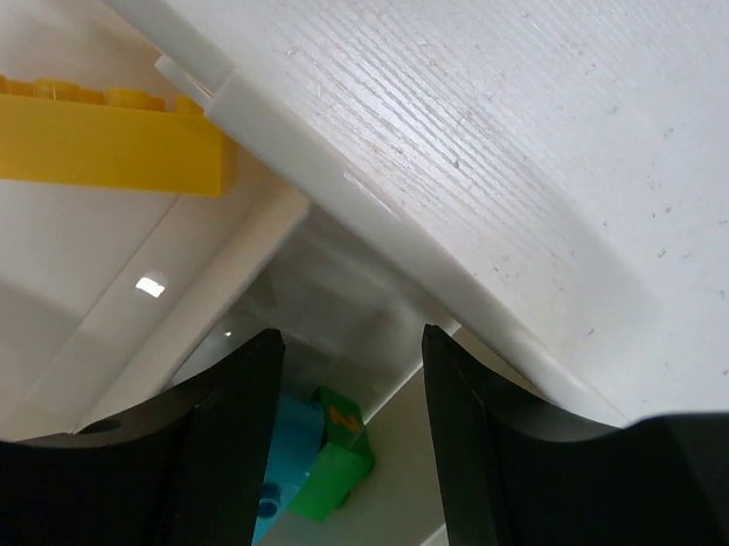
need distance the spot at pixel x=129, y=351 to the spot at pixel x=172, y=130
Answer in mm. -> About 89mm.
Say whether the spot at pixel x=629, y=474 is located less than 24mm from the camera that shot this. -> No.
Distance from camera: which is greater, the spot at pixel x=696, y=342 or the spot at pixel x=258, y=312? -> The spot at pixel x=696, y=342.
What distance separates the spot at pixel x=172, y=130 from the camera? Answer in mm. -> About 110mm.
Give me the range from the camera to the spot at pixel x=131, y=200. Answer in mm. -> About 145mm.
depth of the spot at pixel x=129, y=351
Answer in mm. -> About 162mm.
